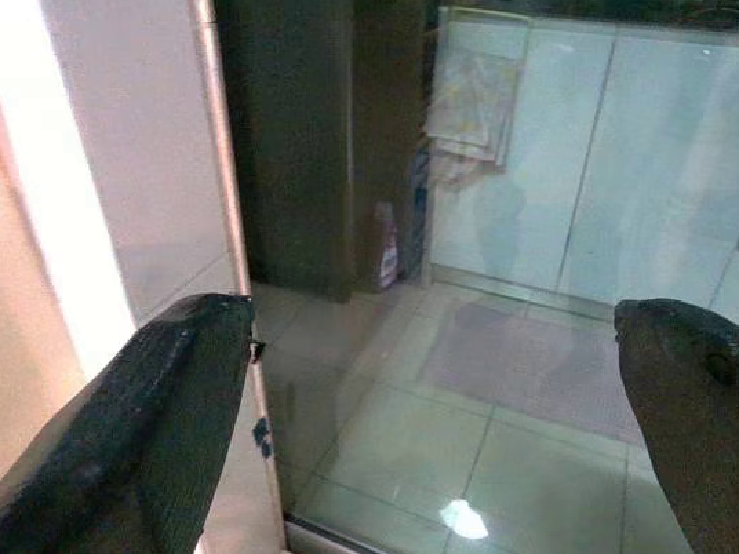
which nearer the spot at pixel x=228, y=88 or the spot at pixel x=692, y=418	the spot at pixel x=692, y=418
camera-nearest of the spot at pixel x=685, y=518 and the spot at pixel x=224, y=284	the spot at pixel x=685, y=518
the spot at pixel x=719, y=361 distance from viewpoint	70 millimeters
